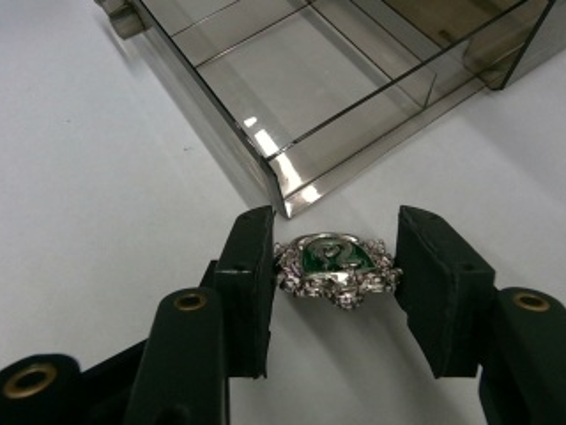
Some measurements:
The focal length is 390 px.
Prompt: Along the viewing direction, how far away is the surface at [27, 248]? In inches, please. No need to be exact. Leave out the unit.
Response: 5

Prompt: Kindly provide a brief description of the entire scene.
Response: A dark two-jawed gripper reaches in from the bottom of the view, with an ornate silver and green piece of jewellery between its jaws. Beyond it, a transparent, smoke-tinted container with internal dividers rests on a plain white surface.

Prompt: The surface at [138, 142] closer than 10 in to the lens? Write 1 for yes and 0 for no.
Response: 1

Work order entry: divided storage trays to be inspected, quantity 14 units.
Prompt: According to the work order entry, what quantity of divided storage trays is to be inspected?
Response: The quantity to be inspected is 14 units.

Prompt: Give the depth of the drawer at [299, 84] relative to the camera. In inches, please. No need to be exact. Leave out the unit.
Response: 6

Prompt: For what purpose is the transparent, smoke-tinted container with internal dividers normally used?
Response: Storing and organising small items.

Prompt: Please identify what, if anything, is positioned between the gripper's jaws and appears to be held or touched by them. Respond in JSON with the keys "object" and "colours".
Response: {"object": "ornate piece of metal jewellery", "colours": ["silver", "green"]}

